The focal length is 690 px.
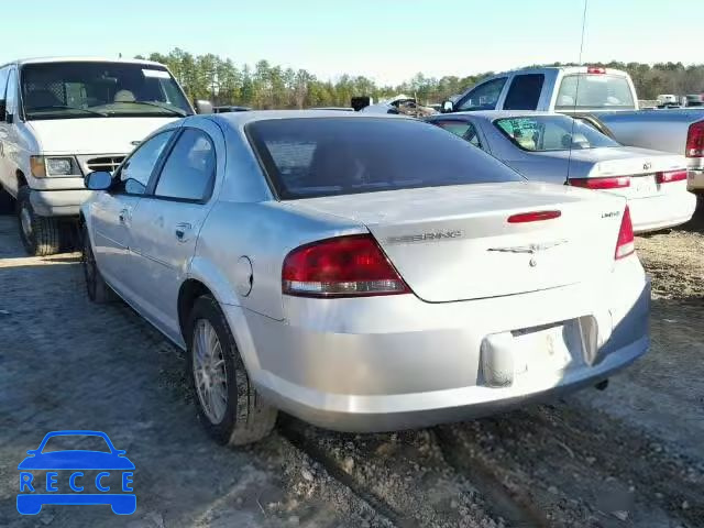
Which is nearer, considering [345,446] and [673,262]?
[345,446]

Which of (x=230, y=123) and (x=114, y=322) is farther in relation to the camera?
(x=114, y=322)

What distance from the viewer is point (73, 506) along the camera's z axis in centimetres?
277

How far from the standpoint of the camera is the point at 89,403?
370 cm

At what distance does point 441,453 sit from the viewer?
3096mm

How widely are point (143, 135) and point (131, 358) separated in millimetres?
3586

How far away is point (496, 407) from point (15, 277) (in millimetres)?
5490

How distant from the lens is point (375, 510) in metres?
2.67

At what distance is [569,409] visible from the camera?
3.48 metres

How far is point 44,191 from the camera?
6.87 meters

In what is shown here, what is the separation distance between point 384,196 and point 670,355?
2.35m

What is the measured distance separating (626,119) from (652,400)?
18.8 ft

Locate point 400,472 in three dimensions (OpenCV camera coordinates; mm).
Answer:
(211, 900, 2959)

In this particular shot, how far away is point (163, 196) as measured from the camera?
3895 mm

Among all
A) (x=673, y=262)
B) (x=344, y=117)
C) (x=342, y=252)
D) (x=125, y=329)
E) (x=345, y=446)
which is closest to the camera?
(x=342, y=252)

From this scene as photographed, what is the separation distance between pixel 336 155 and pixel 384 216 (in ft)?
2.93

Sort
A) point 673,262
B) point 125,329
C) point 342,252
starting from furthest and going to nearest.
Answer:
point 673,262 → point 125,329 → point 342,252

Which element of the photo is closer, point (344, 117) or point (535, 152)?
point (344, 117)

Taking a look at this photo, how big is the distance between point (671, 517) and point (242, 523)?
162 cm

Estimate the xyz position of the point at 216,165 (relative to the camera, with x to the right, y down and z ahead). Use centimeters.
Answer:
(-67, -49, 339)

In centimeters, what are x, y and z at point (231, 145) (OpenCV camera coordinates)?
(-58, -57, 332)

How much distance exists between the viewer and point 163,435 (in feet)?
11.0

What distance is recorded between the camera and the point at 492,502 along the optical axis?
2697 mm
